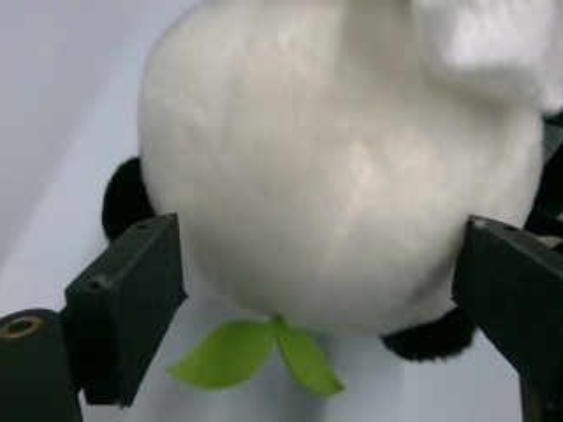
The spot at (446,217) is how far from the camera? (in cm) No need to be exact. 8 cm or so.
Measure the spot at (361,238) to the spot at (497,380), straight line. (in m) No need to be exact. Somewhere around 0.14 m.
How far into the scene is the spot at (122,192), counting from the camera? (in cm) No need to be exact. I'd say 19 cm.
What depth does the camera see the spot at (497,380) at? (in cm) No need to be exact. Somewhere near 17 cm.
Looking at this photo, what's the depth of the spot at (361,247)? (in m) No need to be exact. Its depth is about 0.09 m.
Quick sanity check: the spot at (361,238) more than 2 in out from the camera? Yes.
